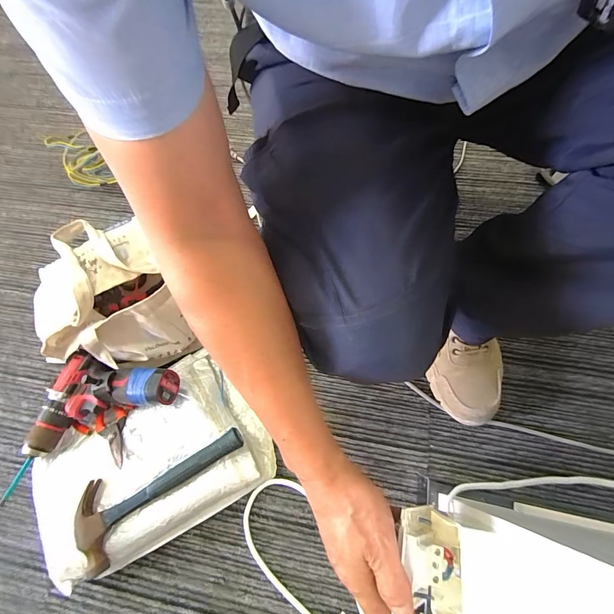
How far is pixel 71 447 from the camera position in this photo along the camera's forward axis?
50.8 cm

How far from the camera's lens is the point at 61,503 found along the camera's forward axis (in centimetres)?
46.2

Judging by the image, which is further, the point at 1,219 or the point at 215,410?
the point at 1,219

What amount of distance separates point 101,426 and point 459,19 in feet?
2.025

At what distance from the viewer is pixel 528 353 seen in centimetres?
55.5

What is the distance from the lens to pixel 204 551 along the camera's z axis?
47.6 cm

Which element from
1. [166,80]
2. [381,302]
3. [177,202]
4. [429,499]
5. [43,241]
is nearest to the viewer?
[166,80]

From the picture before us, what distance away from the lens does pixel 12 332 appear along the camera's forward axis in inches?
24.55

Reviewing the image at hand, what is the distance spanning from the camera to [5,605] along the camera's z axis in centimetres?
46.0

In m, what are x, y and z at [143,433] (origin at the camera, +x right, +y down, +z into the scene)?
(-0.243, 0.188, 0.493)

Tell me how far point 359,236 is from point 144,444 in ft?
1.431

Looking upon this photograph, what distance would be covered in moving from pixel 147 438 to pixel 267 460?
0.180 meters

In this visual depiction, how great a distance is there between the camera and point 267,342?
0.869 ft

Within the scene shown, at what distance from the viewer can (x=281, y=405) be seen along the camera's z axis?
0.268 m

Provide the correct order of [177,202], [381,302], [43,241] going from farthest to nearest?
[43,241], [381,302], [177,202]

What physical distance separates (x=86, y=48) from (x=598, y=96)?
1.050ft

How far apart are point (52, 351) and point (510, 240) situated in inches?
25.89

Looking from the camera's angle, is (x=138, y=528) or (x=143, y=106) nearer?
(x=143, y=106)

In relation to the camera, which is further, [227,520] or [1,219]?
[1,219]

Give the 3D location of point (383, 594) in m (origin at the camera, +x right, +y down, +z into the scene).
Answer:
(0.061, 0.231, 0.267)

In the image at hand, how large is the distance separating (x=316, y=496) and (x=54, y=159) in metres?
0.975

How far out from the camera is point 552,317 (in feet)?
1.088

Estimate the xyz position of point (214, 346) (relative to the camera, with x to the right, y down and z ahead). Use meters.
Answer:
(-0.074, 0.032, 0.265)
